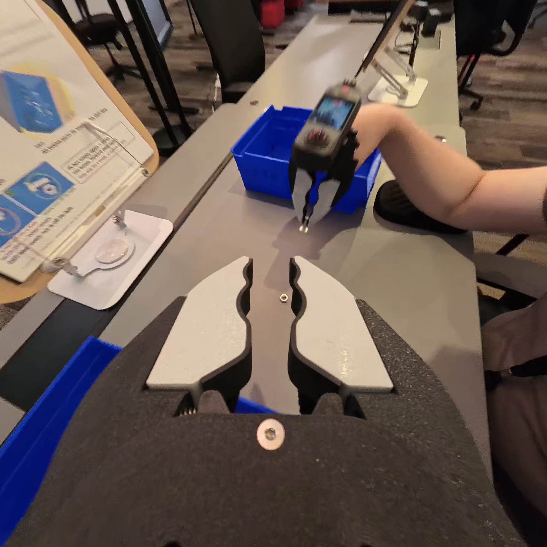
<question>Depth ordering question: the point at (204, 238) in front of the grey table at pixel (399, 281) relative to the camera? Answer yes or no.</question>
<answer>No</answer>
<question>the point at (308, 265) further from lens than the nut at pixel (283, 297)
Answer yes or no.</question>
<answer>No</answer>
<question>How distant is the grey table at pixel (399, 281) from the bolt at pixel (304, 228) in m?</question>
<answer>~0.193 m</answer>
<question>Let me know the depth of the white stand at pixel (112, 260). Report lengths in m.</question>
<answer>~0.455 m</answer>
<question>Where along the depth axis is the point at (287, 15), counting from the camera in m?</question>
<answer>~3.814 m</answer>
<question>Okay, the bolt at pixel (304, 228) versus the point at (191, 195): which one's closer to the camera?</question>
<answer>The bolt at pixel (304, 228)</answer>
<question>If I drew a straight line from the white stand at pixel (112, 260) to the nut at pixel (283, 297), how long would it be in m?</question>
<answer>~0.347 m</answer>
